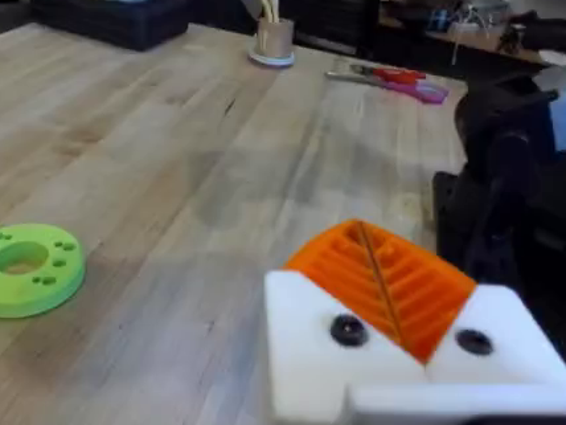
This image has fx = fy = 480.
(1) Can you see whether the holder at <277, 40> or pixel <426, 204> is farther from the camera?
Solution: Farther: the holder at <277, 40>
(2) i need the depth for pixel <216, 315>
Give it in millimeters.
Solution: 361 mm.
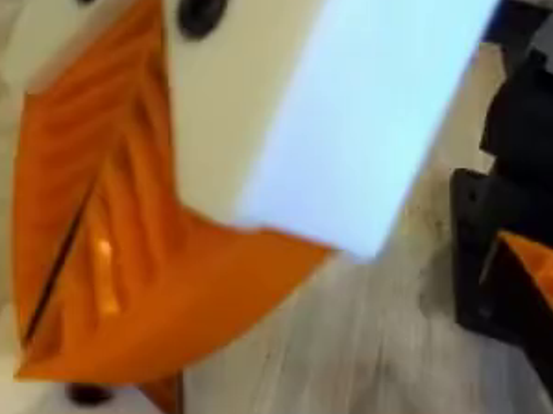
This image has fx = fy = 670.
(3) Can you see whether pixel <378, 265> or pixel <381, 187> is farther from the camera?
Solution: Farther: pixel <378, 265>
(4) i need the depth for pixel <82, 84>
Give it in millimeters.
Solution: 146 mm.
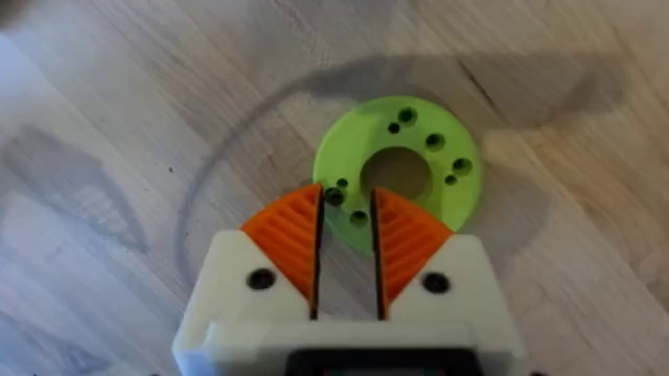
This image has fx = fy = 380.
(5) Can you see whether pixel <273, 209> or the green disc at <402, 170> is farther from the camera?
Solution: Farther: the green disc at <402, 170>
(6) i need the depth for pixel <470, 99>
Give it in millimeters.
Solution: 204 mm.
